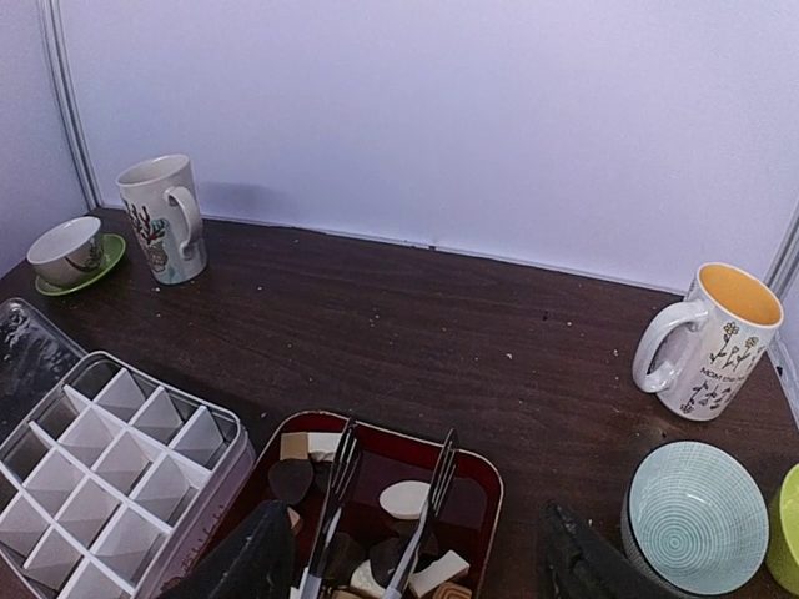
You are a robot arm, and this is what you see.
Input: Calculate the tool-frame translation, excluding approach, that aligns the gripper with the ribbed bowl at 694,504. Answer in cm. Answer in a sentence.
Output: In the gripper frame, pointing the fingers straight at the ribbed bowl at 694,504 calls for a shift of 20.2cm to the right and 13.8cm down.
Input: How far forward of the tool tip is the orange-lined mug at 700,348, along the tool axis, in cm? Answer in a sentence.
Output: In the pointing direction, the distance still to close between the jaws and the orange-lined mug at 700,348 is 17.3cm.
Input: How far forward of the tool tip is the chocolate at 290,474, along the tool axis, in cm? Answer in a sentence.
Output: In the pointing direction, the distance still to close between the jaws and the chocolate at 290,474 is 12.7cm.
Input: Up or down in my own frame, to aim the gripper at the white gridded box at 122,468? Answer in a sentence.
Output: In gripper coordinates, pointing straight at the white gridded box at 122,468 requires the gripper to move down.
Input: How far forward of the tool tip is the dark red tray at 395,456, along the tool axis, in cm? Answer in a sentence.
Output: In the pointing direction, the distance still to close between the jaws and the dark red tray at 395,456 is 15.9cm.
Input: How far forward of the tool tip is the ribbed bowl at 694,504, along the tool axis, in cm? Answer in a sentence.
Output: In the pointing direction, the distance still to close between the jaws and the ribbed bowl at 694,504 is 8.6cm.
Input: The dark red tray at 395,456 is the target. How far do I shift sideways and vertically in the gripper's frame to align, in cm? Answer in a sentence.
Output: The alignment correction needed for the dark red tray at 395,456 in the tool frame is 1.0cm to the left and 13.6cm down.
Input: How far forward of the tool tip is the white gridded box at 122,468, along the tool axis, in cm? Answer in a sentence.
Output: In the pointing direction, the distance still to close between the jaws and the white gridded box at 122,468 is 10.3cm.
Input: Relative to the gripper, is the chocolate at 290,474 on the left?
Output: yes
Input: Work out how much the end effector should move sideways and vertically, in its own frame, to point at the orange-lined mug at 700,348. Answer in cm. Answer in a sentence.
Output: The in-plane displacement from the gripper axis to the orange-lined mug at 700,348 amounts to 22.8cm to the right and 6.0cm down.
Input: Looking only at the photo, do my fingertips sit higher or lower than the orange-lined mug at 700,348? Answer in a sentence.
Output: In the photo, the fingertips appear lower than the orange-lined mug at 700,348.
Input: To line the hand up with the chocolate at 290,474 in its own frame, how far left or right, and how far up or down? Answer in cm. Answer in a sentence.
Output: The alignment correction needed for the chocolate at 290,474 in the end effector's frame is 7.9cm to the left and 12.6cm down.
